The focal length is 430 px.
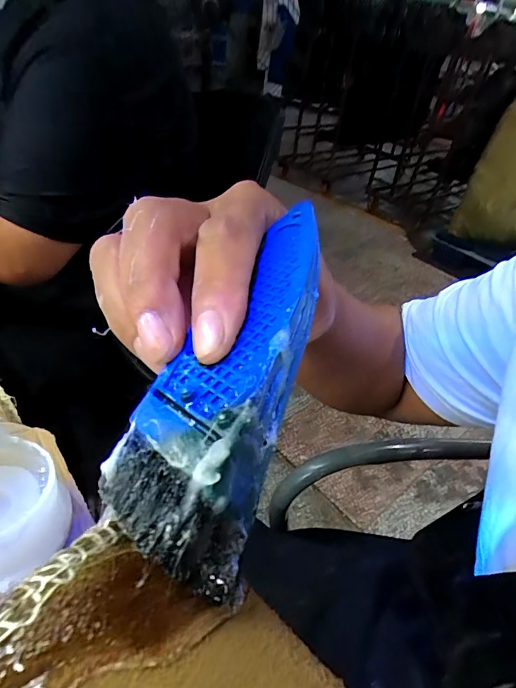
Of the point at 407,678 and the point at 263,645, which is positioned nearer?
the point at 263,645

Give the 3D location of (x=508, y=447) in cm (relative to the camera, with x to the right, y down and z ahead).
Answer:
(14.7, 6.1, 25.1)

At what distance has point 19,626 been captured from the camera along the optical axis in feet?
0.23

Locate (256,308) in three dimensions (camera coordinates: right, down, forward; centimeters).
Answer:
(-0.1, -1.1, 12.7)

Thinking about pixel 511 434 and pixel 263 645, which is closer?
pixel 263 645

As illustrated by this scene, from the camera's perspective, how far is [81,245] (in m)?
0.58

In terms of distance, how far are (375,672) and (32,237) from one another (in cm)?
53.4

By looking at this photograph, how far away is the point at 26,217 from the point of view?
481mm

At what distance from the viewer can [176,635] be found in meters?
0.08

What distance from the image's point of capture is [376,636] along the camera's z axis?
1.189ft

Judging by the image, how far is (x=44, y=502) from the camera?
0.914 ft

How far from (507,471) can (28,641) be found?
0.26 meters

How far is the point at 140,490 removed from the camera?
92 millimetres

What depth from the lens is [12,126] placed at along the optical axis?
585 millimetres

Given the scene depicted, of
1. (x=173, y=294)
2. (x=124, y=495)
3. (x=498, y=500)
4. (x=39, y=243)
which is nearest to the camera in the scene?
(x=124, y=495)

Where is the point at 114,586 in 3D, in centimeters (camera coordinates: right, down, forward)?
(-2.6, 4.4, 7.8)

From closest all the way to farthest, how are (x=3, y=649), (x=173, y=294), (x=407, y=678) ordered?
(x=3, y=649) < (x=173, y=294) < (x=407, y=678)

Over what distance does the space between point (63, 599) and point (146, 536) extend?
0.054 feet

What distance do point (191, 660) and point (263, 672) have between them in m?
0.01

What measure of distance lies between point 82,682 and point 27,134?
732mm

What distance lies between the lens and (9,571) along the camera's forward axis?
0.28 metres

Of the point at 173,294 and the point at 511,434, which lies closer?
the point at 173,294

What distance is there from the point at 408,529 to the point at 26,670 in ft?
4.09
